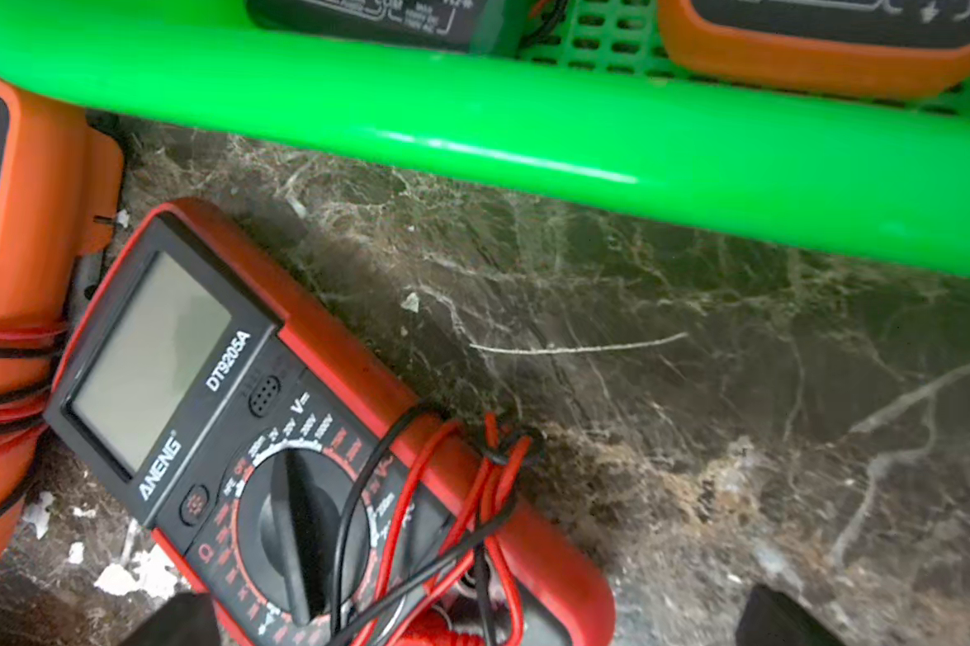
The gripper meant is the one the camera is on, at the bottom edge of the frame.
Euclidean distance, fingertips → the red ANENG multimeter at <225, 405>? Reply in plain English.
Answer:
It measures 0.113 metres.
